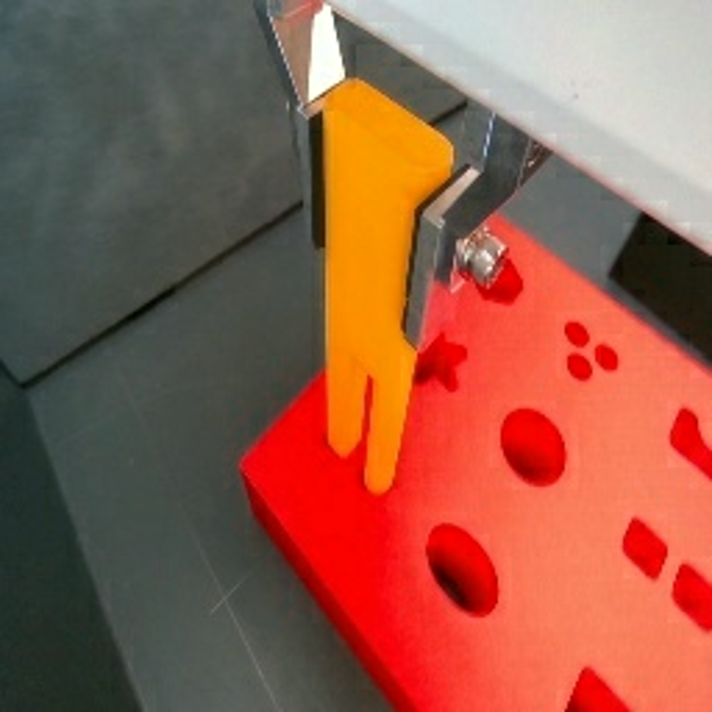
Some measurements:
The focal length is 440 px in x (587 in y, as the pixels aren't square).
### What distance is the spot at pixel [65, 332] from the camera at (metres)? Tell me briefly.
Depth: 0.31 m.

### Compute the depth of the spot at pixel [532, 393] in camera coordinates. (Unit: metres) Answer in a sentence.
The spot at pixel [532, 393] sits about 0.25 m away.

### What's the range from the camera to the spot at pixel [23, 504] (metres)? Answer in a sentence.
It's 0.23 m away.

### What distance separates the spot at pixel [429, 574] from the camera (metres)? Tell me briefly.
Estimated at 0.21 m.

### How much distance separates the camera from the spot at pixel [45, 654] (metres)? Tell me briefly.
Around 0.18 m.

